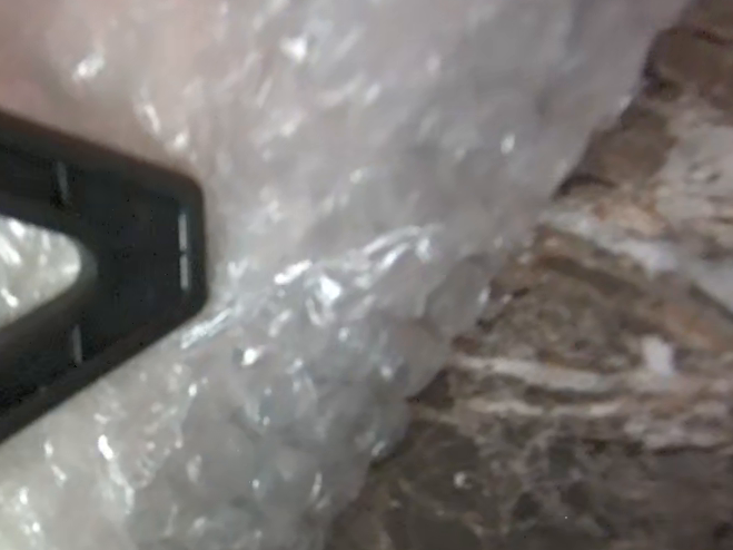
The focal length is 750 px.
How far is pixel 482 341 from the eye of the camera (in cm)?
12.2

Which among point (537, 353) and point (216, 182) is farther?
point (537, 353)

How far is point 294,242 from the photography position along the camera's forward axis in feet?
0.303

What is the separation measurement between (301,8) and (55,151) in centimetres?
3.3

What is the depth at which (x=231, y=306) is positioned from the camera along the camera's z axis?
9.0 centimetres

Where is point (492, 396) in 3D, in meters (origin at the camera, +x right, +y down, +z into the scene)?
(0.017, 0.017, 0.119)

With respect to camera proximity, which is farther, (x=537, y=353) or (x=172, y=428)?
(x=537, y=353)

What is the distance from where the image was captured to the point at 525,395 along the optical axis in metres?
0.118

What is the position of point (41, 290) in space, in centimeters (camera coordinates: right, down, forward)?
(-3.7, 0.1, 8.3)

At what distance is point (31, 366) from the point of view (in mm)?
75

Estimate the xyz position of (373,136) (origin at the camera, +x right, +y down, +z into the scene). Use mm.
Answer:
(0, -14, 95)

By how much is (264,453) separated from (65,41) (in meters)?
0.052

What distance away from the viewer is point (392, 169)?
0.097 meters

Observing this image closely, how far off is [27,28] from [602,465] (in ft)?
0.298

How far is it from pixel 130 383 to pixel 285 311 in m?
0.020

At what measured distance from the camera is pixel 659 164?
12.2 centimetres

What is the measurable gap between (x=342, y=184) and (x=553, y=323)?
4.1 centimetres

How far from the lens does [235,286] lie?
0.295ft

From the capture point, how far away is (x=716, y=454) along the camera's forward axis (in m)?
0.110
